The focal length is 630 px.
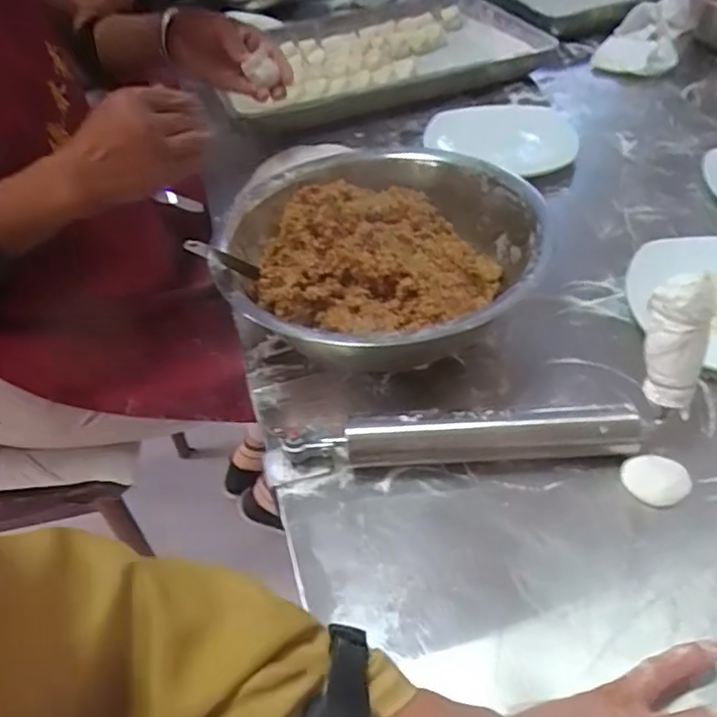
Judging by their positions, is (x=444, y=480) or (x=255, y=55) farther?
(x=255, y=55)

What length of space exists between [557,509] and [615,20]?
910mm

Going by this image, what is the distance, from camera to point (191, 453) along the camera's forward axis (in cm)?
130.6

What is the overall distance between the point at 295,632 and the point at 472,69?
839mm

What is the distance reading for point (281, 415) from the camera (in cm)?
52.1

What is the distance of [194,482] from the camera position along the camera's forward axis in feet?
4.348

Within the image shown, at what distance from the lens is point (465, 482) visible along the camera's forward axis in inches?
17.63

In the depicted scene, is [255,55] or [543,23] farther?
[543,23]

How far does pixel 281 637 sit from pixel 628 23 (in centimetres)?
104.5

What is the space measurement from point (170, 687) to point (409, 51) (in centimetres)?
105.6

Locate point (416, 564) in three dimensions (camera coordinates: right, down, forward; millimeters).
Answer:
(38, 134, 408)

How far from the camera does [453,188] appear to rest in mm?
636

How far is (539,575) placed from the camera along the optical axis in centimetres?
39.4

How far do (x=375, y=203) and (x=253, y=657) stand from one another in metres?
0.387

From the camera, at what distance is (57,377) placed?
63.0cm

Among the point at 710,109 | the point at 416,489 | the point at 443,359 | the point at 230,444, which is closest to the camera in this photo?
the point at 416,489

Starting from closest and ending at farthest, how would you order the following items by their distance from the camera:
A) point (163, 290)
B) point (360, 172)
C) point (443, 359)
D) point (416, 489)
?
point (416, 489) < point (443, 359) < point (360, 172) < point (163, 290)

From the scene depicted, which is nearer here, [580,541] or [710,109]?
[580,541]

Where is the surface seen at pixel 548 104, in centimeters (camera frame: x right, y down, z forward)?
(26.7, -35.6, 87.8)

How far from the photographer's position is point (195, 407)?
2.358 ft

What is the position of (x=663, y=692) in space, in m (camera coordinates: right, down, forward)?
(0.153, 0.167, 0.314)

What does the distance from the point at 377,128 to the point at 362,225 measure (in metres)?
0.420

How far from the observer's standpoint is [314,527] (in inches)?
17.07
